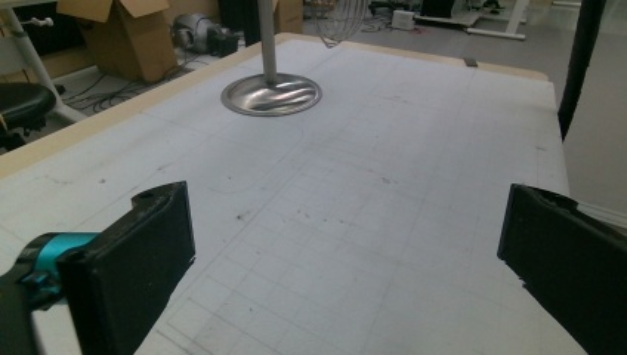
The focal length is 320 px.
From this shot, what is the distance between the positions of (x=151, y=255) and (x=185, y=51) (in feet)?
8.740

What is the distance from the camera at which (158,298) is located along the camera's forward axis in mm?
72

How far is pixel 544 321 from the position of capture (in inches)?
8.31

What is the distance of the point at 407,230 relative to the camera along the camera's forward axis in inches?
10.80

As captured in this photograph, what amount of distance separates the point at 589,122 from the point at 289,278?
7.164 feet

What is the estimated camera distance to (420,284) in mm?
233

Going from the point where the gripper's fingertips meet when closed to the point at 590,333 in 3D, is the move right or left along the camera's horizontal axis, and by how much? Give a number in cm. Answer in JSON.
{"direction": "right", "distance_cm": 4.0}

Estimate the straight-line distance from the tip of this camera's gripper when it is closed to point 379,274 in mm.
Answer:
147

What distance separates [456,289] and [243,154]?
24.7cm

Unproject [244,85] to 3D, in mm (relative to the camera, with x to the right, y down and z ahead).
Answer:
(-106, -143, 495)

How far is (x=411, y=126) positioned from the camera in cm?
41.1

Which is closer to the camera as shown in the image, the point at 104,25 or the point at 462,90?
the point at 462,90

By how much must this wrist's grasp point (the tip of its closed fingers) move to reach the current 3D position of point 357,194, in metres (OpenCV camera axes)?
(0.032, 0.009, 0.195)

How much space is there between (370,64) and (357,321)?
48.7cm

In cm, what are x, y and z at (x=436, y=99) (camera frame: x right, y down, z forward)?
(18.2, -11.5, 47.3)

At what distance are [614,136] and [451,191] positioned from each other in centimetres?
193.7

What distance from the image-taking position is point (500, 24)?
3.200m

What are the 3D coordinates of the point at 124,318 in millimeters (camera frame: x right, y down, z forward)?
(-36, 27, 60)

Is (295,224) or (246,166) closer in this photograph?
(295,224)

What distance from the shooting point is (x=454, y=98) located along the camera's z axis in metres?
0.477

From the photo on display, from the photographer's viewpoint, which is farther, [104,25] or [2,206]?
[104,25]

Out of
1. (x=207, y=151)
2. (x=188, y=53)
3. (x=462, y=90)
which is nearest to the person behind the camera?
(x=207, y=151)

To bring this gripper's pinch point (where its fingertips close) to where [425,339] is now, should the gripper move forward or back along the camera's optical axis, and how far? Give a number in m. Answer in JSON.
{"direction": "forward", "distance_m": 0.089}

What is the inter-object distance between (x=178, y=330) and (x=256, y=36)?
1.455 m

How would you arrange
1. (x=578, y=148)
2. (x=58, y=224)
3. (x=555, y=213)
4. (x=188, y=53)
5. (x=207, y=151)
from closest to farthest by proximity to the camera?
(x=555, y=213)
(x=58, y=224)
(x=207, y=151)
(x=578, y=148)
(x=188, y=53)

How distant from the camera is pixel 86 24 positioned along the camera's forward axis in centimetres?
197.2

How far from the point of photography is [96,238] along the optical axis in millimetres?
61
